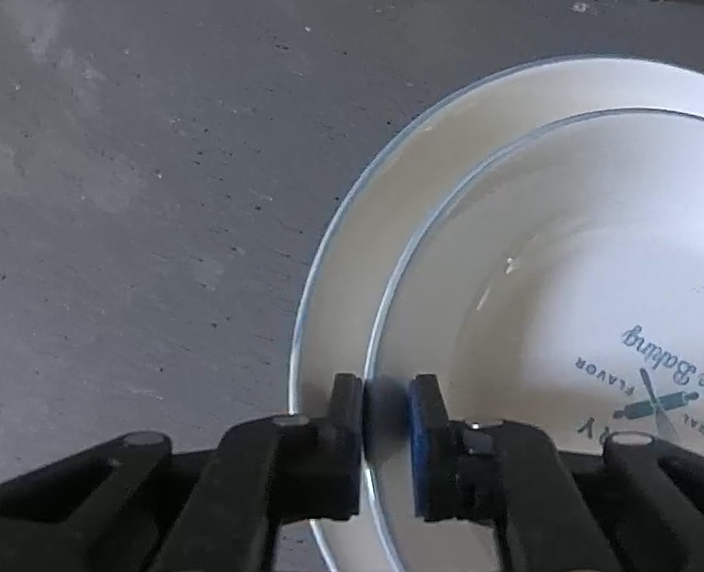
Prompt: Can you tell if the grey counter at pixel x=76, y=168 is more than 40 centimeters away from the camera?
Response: No

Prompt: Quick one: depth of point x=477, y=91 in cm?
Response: 17.6 centimeters

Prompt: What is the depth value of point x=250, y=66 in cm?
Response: 24.3 centimeters

